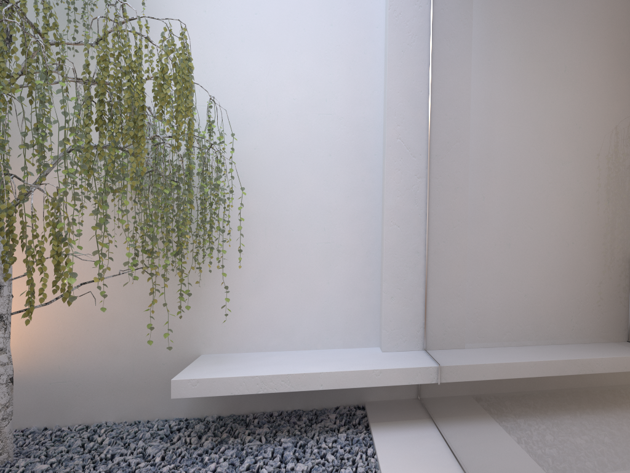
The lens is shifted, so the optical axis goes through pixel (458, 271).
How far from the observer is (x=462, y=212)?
260 centimetres

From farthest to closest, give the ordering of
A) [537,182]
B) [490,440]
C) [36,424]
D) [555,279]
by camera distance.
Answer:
[36,424] > [490,440] > [537,182] > [555,279]

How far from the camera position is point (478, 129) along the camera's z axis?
2.34m

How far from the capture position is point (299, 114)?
138 inches

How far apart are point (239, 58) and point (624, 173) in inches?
122

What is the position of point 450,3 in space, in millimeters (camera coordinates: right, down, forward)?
(-85, -1516, 2929)

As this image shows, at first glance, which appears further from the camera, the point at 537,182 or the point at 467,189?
the point at 467,189

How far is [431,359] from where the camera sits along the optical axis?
329 cm

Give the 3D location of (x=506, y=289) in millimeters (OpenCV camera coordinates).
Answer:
(172, 66, 1949)

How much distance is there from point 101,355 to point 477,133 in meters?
2.75

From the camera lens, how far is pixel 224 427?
3.18m

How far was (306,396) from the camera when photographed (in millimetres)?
3584

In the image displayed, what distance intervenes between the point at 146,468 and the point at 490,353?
185 centimetres

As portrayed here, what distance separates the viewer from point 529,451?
170cm

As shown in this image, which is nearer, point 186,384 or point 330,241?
point 186,384

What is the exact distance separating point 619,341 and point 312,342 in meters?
2.79

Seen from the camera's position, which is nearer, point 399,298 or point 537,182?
point 537,182

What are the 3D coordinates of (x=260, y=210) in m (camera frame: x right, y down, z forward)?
(-1.35, -0.41, 3.46)

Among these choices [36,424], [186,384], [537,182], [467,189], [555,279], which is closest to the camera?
[555,279]

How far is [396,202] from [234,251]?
1.12 meters

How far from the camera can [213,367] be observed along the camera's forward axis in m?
3.04

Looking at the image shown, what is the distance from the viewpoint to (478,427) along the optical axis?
89.6 inches

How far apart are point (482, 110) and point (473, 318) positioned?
931 mm
